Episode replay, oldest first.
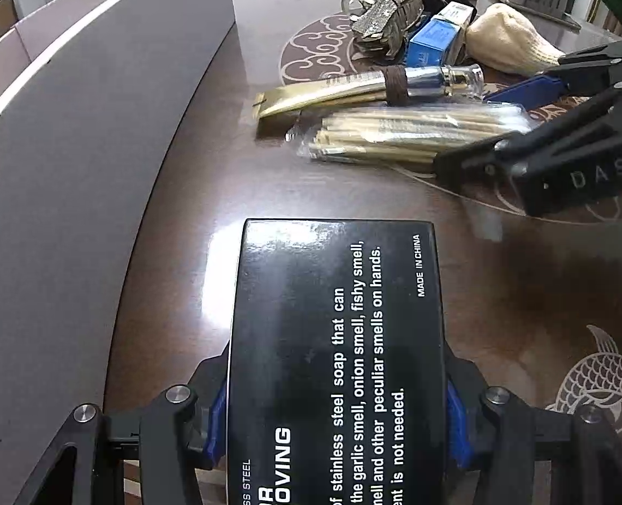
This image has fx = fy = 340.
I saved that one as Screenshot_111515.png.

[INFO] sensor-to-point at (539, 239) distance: 14cm
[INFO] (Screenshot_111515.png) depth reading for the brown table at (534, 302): 13cm
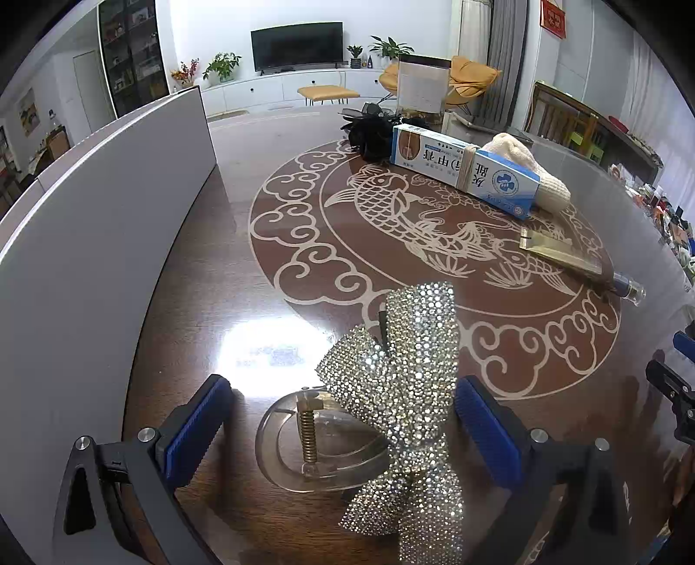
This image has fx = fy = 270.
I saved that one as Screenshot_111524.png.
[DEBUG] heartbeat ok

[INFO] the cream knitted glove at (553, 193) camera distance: 18cm
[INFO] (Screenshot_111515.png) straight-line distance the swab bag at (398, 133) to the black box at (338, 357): 12cm
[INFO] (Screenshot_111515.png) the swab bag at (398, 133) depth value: 16cm
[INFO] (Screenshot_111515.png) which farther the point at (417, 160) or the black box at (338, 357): The point at (417, 160)
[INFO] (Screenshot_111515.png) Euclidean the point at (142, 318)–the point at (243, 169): 9cm
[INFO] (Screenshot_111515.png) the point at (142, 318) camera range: 14cm
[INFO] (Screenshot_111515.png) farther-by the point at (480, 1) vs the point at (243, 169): 17cm
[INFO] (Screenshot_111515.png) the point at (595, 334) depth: 12cm
